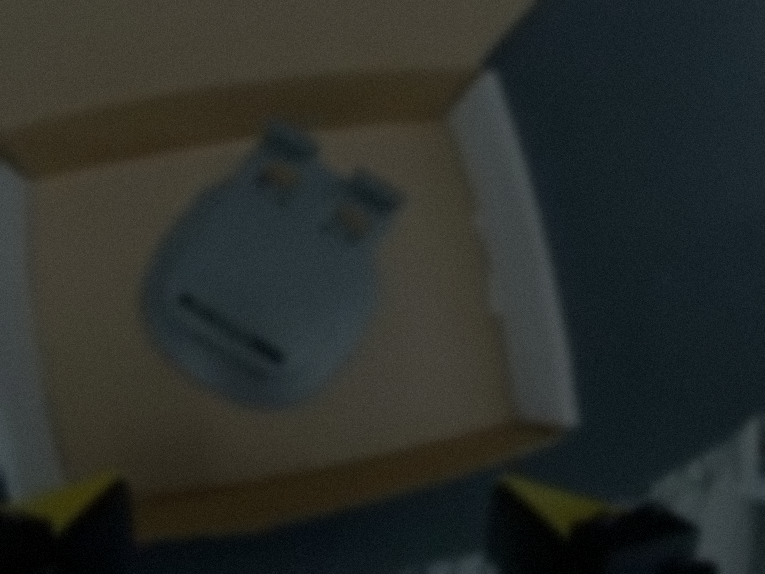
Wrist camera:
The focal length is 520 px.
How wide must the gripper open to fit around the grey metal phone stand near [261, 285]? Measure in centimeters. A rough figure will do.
Roughly 8 cm.
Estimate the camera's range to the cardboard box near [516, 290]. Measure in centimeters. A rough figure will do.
Roughly 19 cm.
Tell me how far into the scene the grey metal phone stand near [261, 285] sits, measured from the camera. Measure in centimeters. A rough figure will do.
Roughly 18 cm.
